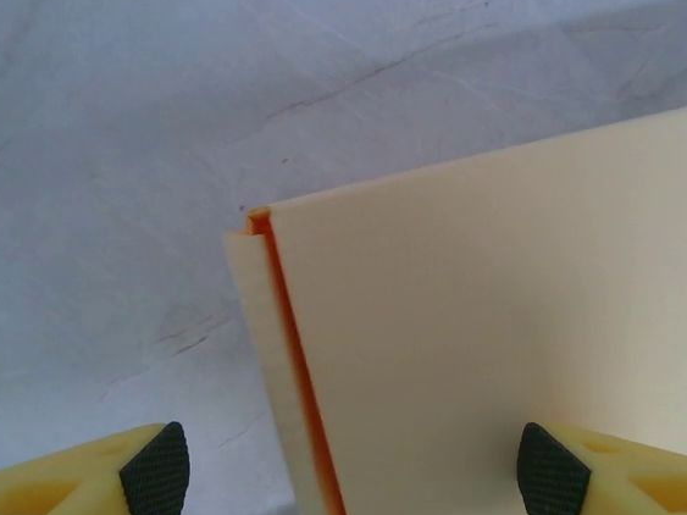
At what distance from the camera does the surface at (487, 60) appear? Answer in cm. 12.6
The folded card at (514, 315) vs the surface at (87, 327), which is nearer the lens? folded card at (514, 315)
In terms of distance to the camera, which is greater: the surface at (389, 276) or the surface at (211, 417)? surface at (211, 417)
